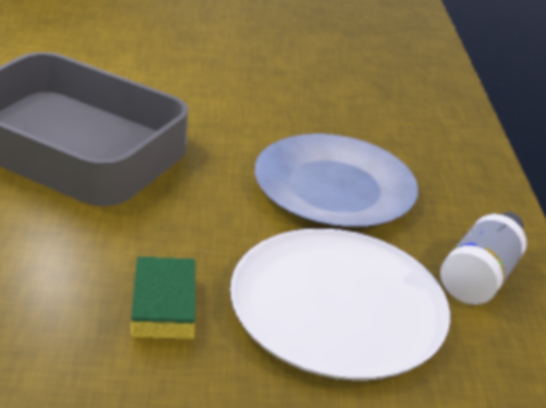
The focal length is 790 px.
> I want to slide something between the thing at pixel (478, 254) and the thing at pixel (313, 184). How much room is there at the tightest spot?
80 millimeters
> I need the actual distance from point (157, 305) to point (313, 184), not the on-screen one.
318 millimeters
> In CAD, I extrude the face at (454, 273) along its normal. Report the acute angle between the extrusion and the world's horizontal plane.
0°
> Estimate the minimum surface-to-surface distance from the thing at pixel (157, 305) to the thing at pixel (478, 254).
261 millimeters
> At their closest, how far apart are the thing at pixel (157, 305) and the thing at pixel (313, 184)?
153 millimeters
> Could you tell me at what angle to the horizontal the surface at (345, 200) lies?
0°
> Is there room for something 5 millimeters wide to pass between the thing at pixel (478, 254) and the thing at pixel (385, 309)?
yes
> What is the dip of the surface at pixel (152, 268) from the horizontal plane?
0°
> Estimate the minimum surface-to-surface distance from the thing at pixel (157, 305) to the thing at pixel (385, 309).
36 millimeters
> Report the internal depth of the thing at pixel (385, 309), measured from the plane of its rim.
13 millimeters
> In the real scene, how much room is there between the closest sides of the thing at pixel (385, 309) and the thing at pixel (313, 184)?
11 millimeters
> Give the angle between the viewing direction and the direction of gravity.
55°
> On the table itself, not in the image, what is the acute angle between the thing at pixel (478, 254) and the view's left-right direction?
57°
